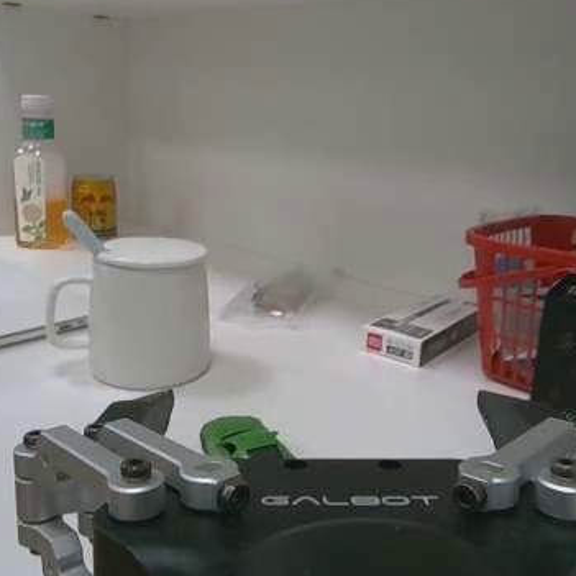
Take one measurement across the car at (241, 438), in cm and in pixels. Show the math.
Real span ≈ 4.6 cm
Opposite edges: (201, 438), (279, 438)
Span in the image = 279 − 201 = 78 px
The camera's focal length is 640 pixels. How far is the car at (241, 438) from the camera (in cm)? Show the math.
Distance = focal length × real span ÷ span in the image = 640 × 4.6 ÷ 78 = 37.7 cm
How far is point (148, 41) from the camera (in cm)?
100.7
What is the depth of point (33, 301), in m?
0.61
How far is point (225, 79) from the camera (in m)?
0.90
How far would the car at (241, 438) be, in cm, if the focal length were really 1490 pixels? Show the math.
Distance = focal length × real span ÷ span in the image = 1490 × 4.6 ÷ 78 = 87.9 cm
